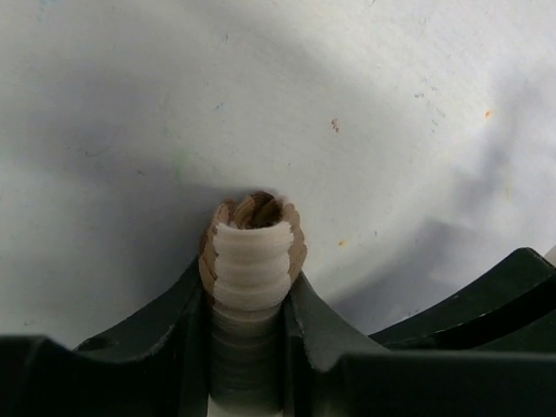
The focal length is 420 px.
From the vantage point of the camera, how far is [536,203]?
300 millimetres

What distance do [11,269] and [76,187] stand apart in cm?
2.9

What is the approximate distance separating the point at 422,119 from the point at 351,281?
0.083m

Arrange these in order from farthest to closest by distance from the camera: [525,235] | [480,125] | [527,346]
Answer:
[525,235] → [480,125] → [527,346]

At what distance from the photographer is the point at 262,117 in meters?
0.144

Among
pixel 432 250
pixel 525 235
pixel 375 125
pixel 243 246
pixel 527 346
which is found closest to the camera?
pixel 243 246

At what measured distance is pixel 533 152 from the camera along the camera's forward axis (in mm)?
268

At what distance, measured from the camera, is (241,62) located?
0.132m

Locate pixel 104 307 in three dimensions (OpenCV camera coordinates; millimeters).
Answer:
(-57, 33, 135)

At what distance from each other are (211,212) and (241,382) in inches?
2.31

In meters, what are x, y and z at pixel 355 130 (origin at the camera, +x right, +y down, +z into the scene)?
(0.031, -0.031, 0.171)

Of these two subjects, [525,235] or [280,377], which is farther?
[525,235]

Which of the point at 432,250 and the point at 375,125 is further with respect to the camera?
the point at 432,250

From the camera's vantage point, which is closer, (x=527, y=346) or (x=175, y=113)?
(x=175, y=113)

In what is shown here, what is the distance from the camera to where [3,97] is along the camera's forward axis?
0.326 feet

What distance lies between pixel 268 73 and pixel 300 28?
1.8 cm

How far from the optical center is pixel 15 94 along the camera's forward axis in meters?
0.100

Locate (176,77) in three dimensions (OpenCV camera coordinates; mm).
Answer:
(-29, -38, 122)

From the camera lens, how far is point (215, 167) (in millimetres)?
140

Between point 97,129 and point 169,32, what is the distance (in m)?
0.033

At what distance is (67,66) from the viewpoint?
105 mm

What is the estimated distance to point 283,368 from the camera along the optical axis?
112 millimetres

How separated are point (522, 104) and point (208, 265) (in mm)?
212
